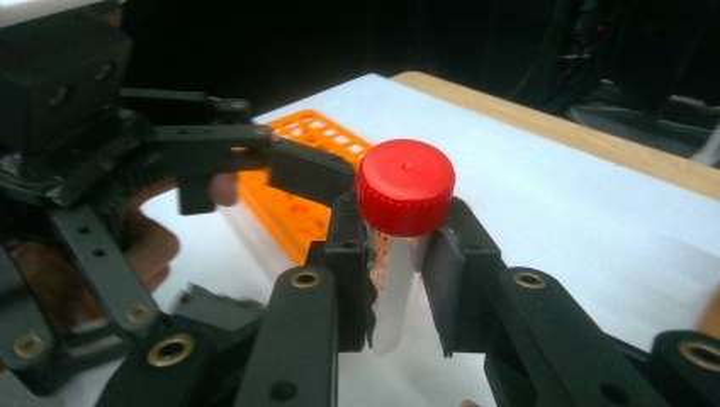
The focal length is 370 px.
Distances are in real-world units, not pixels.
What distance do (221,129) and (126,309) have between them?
85mm

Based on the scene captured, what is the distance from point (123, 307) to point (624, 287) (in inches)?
12.27

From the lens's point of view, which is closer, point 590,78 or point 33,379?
point 33,379

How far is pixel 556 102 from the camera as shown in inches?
64.62

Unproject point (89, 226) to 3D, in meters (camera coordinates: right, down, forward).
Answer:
(-0.083, 0.007, 0.113)

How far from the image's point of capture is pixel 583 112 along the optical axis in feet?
5.682

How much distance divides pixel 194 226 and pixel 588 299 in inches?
13.36

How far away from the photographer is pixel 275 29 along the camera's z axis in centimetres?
110.1

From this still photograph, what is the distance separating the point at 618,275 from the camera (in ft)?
0.914

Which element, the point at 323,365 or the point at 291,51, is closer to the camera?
the point at 323,365

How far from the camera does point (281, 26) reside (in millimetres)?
1111

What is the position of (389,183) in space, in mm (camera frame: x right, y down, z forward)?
(6, -3, 67)

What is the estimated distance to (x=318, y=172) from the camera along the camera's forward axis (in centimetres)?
16.6

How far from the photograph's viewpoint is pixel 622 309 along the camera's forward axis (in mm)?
256

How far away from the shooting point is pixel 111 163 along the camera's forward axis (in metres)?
0.137

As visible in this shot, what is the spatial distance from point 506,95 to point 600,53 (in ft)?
2.065

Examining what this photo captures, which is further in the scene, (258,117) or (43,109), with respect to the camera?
(258,117)

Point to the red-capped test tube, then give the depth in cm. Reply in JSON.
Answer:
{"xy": [399, 246], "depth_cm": 7.6}
